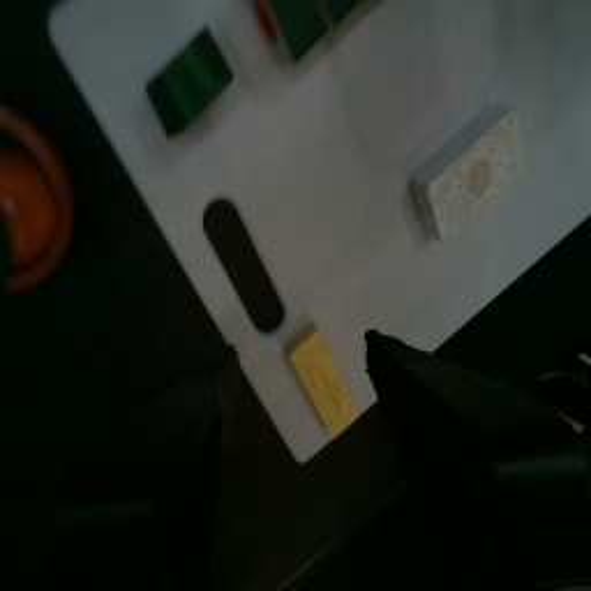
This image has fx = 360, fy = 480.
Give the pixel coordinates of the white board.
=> x=349, y=208
